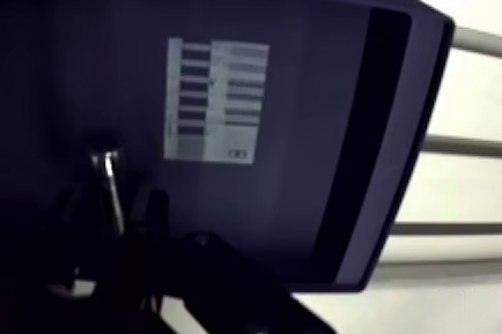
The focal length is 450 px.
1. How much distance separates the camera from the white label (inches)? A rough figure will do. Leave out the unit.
6
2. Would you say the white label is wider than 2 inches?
No
